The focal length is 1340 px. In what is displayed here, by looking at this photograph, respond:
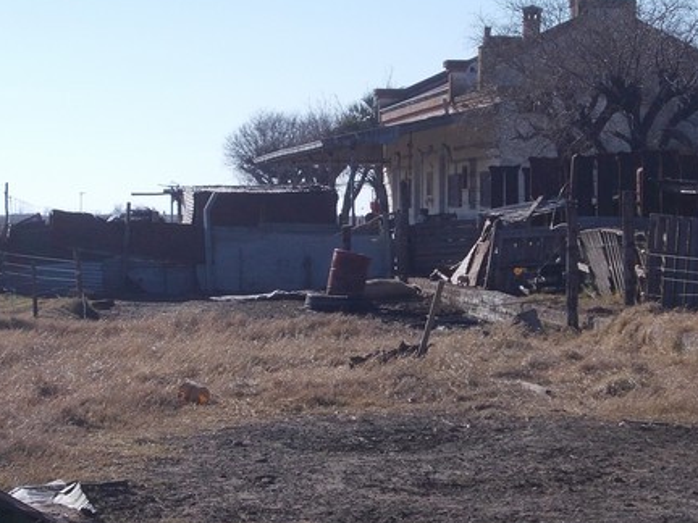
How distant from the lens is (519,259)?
24428 mm

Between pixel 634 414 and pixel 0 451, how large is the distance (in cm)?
537

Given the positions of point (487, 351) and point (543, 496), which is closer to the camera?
point (543, 496)

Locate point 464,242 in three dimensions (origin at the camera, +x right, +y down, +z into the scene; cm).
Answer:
(256, -41, 2971)

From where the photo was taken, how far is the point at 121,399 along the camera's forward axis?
12675 mm

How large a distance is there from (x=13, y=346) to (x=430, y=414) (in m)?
7.20

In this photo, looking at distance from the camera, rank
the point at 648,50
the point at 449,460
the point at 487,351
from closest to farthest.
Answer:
the point at 449,460 → the point at 487,351 → the point at 648,50

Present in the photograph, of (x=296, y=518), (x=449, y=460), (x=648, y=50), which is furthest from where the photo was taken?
(x=648, y=50)

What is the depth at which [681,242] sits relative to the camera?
18.1 m

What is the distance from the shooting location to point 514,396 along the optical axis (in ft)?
43.0

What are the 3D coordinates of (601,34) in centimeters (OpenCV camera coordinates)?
(628, -565, 3302)

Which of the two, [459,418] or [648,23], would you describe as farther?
[648,23]

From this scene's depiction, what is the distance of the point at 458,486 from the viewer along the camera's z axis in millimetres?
8907

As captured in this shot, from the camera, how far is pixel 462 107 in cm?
4070

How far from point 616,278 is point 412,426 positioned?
9414mm

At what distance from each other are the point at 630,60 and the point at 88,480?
2574 cm

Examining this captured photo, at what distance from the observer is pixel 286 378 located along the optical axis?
14.3 metres

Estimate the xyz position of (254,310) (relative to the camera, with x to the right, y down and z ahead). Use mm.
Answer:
(-1680, 879, 24122)

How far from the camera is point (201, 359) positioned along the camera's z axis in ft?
52.3

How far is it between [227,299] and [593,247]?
9.73m

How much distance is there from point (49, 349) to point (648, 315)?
7.66 metres

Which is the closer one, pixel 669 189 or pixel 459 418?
pixel 459 418

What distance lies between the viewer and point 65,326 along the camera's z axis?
20564mm
